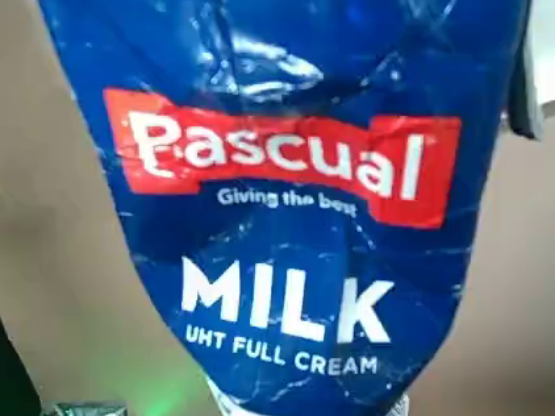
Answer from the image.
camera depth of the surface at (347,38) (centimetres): 6.1
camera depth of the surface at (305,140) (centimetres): 6.7
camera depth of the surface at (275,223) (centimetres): 7.3
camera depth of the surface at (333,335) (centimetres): 7.5
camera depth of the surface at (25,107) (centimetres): 55.1
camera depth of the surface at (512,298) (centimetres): 31.9
